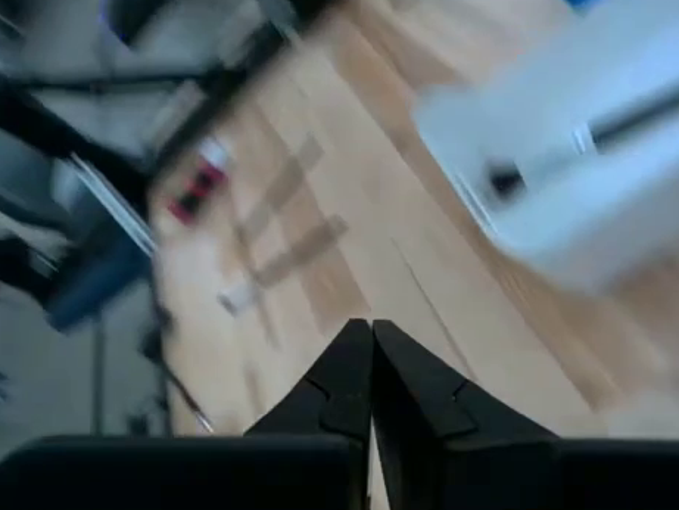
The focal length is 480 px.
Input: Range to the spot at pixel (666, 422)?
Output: Approximately 23.0 cm.
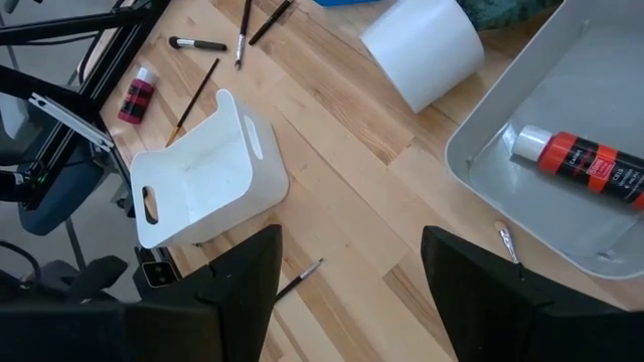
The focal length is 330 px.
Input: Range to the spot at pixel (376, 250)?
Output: Approximately 34.6 cm.
